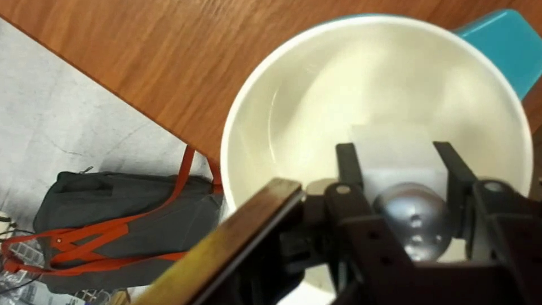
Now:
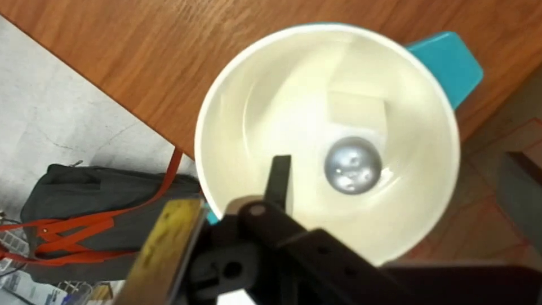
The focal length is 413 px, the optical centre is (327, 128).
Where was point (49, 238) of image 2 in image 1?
[64, 247]
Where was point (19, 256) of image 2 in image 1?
[34, 267]
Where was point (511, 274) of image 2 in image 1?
on the gripper
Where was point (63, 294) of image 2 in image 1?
[81, 302]
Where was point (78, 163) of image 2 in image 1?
[88, 169]
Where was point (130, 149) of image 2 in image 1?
[140, 152]
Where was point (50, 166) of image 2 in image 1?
[60, 174]
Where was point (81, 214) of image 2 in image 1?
[94, 222]
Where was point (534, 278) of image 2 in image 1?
on the gripper
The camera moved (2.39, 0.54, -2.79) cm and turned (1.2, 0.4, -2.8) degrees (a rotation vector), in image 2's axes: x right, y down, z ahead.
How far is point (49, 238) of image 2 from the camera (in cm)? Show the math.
In image 1: (64, 247)
Lens distortion: small
With the camera's turn undone = (64, 247) rotated by (-1.2, -0.4, 2.8) degrees = (53, 244)
Shift in y = 244 - 238 = 6 px, too small to triangulate
Estimated depth ≈ 87.1 cm
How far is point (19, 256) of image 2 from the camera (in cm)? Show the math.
In image 1: (34, 267)
Lens distortion: small
With the camera's turn undone = (34, 267) rotated by (-1.2, -0.4, 2.8) degrees = (21, 263)
Shift in y = 263 - 256 = 7 px, too small to triangulate
Estimated depth ≈ 87.9 cm
